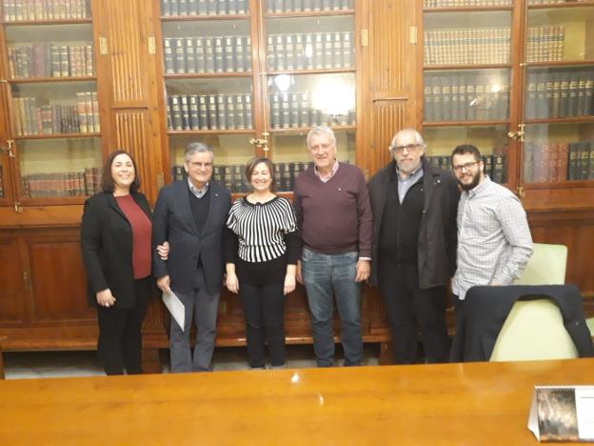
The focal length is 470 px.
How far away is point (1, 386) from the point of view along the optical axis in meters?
1.27

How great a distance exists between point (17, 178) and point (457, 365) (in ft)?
9.87

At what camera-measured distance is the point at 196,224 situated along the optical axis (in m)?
2.60

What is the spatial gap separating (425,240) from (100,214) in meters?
1.72

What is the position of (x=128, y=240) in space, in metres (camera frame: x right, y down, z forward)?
(-0.89, 0.09, 2.47)

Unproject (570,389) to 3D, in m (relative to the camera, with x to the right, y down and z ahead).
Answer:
(0.59, 0.36, 1.01)

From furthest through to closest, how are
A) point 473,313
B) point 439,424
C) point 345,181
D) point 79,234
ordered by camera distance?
point 79,234 > point 345,181 > point 473,313 > point 439,424

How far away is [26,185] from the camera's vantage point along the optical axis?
3.16 metres

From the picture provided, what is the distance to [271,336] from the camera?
2777 millimetres

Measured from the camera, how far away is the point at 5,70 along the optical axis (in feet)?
9.96

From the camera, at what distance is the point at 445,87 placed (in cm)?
311

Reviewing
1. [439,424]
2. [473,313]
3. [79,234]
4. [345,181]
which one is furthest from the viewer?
[79,234]

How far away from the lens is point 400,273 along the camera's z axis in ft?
8.62

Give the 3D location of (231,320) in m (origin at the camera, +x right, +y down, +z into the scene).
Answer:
(-0.44, 0.65, 3.12)

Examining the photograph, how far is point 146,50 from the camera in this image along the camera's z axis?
9.70ft

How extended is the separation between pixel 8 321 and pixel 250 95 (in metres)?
2.23

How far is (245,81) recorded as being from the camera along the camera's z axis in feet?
10.3

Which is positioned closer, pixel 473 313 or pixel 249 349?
pixel 473 313

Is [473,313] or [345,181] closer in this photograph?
[473,313]

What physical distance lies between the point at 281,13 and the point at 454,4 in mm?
1124

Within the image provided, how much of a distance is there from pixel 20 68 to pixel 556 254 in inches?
133

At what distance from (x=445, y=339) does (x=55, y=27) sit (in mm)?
3193
